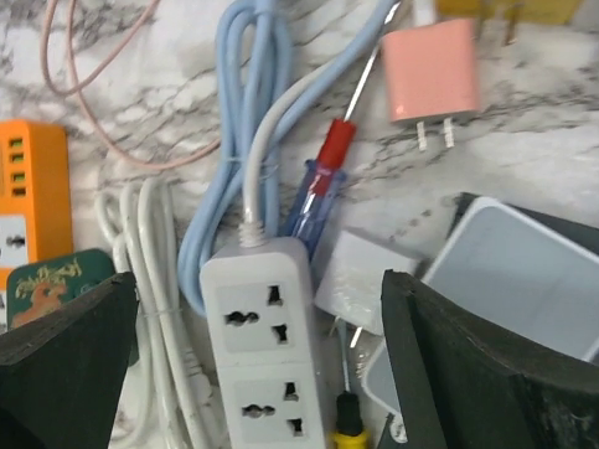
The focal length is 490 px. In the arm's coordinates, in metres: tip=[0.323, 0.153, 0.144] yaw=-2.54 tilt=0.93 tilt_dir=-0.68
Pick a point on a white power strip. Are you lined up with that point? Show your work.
White power strip: at (256, 289)
Where the gripper would land if lowered straight down: (340, 261)
Error right in the image ≈ -0.034 m
Error up in the image ≈ -0.012 m
Image right, in the arm's axes = (cos(yaw), sin(yaw)) = (cos(-2.54), sin(-2.54)) = (-0.824, -0.566)
Image up, in the arm's axes = (-sin(yaw), cos(yaw)) = (0.566, -0.824)
Move = error right * image right + error up * image up = -0.034 * (-0.824, -0.566) + (-0.012) * (0.566, -0.824) = (0.021, 0.029) m
Target = tip + move = (0.323, 0.153) + (0.021, 0.029) = (0.344, 0.182) m
Distance to move = sqrt(0.021^2 + 0.029^2) = 0.036 m
Lined up (within 0.02 m)? 0.036 >= 0.02, so no
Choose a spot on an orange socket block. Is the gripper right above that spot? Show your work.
Orange socket block: at (21, 153)
Where the gripper would land if lowered straight down: (340, 261)
Error right in the image ≈ -0.202 m
Error up in the image ≈ 0.066 m
Image right, in the arm's axes = (cos(yaw), sin(yaw)) = (cos(-2.54), sin(-2.54)) = (-0.824, -0.566)
Image up, in the arm's axes = (-sin(yaw), cos(yaw)) = (0.566, -0.824)
Move = error right * image right + error up * image up = -0.202 * (-0.824, -0.566) + 0.066 * (0.566, -0.824) = (0.204, 0.060) m
Target = tip + move = (0.323, 0.153) + (0.204, 0.060) = (0.527, 0.213) m
Distance to move = sqrt(0.204^2 + 0.060^2) = 0.213 m
Lined up (within 0.02 m)? 0.213 >= 0.02, so no
